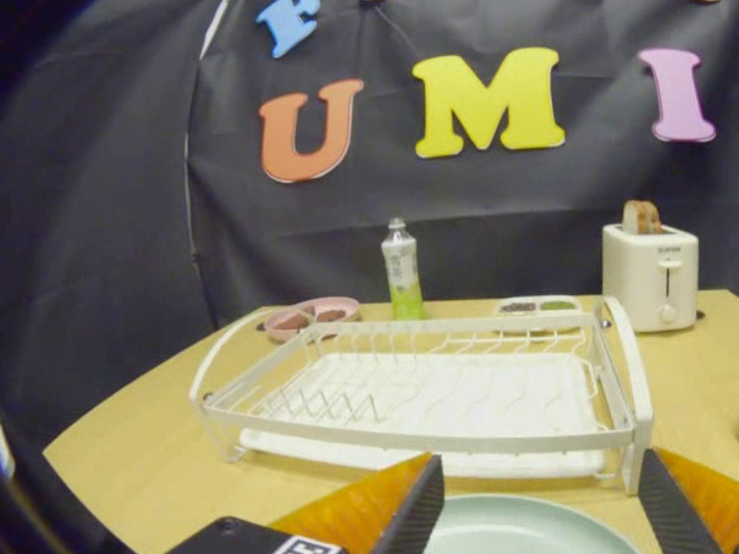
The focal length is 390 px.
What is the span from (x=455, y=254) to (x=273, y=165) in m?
0.589

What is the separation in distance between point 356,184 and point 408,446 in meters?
0.807

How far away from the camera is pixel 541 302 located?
0.720 m

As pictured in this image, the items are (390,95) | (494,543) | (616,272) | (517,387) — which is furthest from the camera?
(390,95)

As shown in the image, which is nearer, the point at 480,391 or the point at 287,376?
the point at 480,391

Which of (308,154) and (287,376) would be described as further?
(308,154)

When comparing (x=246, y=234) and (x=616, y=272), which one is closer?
(x=616, y=272)

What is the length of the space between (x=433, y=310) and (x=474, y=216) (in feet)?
0.854

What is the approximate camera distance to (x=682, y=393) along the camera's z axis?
0.297 meters

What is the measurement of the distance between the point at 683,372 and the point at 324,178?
3.003 ft

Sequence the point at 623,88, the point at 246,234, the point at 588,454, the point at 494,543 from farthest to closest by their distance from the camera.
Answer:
the point at 246,234
the point at 623,88
the point at 588,454
the point at 494,543

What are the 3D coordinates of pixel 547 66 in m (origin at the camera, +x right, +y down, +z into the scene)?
(0.346, -0.584, 0.736)

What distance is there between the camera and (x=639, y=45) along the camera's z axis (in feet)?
2.082

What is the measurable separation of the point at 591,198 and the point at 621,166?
0.112 metres

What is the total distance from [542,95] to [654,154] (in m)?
0.303

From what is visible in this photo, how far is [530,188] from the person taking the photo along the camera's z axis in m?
0.802

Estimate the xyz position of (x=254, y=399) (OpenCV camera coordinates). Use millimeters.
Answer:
(-170, 175, 494)

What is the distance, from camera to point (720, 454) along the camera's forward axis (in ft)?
0.627

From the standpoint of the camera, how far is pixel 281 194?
1.042 m

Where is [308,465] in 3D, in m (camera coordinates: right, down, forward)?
(-0.079, 0.199, 0.342)

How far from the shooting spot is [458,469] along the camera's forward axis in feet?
0.895

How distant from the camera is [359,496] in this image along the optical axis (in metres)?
0.112

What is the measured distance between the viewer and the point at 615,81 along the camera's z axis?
681mm
